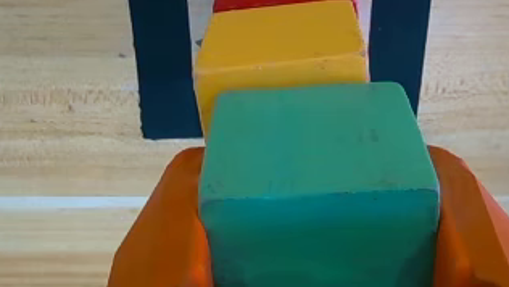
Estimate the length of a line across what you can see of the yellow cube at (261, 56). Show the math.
True size ≈ 4.1 cm
Edge pixels: (196, 78), (358, 26)
Size in pixels = √((358 - 196)² + (78 - 26)²) = 170 px
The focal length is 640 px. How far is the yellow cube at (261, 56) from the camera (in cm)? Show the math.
Depth = focal length × true size / size in pixels = 640 × 4.1 / 170 = 15.4 cm
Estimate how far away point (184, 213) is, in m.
0.114
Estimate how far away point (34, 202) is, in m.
0.256
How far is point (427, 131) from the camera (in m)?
0.238
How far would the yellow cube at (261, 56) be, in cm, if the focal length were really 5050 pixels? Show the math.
Depth = focal length × true size / size in pixels = 5050 × 4.1 / 170 = 121.8 cm
